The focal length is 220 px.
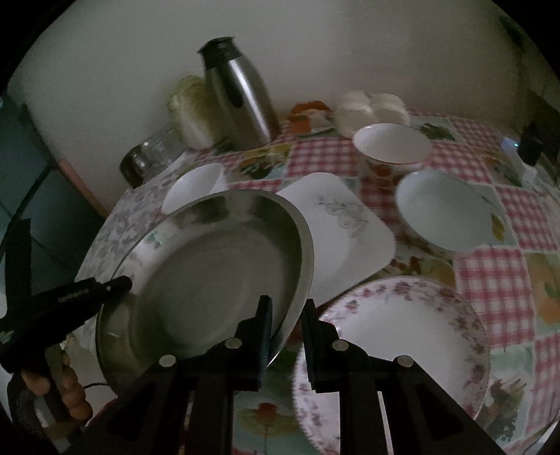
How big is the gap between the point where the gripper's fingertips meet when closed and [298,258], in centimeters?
4.2

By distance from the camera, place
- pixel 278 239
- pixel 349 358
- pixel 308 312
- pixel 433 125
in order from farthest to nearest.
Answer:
1. pixel 433 125
2. pixel 278 239
3. pixel 308 312
4. pixel 349 358

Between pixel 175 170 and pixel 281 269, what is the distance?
1.714 ft

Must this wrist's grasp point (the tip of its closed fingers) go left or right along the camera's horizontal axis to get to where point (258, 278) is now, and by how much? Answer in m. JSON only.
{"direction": "left", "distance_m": 0.022}

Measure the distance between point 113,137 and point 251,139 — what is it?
81.7 centimetres

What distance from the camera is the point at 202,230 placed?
23.5 cm

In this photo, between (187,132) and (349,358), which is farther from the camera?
(187,132)

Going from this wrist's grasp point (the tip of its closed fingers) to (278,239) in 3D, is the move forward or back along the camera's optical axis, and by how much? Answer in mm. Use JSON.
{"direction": "forward", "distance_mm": 56}

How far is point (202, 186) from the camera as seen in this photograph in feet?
1.162

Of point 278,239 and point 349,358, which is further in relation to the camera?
point 278,239

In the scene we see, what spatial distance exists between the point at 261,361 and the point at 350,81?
61.3cm

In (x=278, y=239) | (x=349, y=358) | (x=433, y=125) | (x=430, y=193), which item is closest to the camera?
(x=349, y=358)

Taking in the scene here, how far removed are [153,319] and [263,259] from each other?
136 mm

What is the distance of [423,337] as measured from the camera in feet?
0.516

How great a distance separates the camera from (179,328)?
6.87 inches

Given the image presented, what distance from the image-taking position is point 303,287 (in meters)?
0.124

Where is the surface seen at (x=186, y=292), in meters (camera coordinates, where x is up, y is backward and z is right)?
(-0.046, -0.196, -0.097)

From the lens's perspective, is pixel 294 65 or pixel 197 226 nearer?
pixel 197 226

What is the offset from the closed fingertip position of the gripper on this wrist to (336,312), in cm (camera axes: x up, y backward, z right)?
(-2.1, -5.1, 4.6)

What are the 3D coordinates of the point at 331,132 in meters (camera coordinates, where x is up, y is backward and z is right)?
(0.237, -0.393, 0.100)

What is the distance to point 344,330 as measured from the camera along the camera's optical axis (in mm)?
183

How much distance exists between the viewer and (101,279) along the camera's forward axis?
36.9cm

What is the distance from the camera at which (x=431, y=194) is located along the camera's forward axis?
8.24 inches

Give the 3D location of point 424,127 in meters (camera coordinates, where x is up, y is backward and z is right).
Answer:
(0.258, -0.339, 0.305)

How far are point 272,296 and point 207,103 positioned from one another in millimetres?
489

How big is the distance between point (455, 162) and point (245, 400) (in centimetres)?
45.8

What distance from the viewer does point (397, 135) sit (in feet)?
0.843
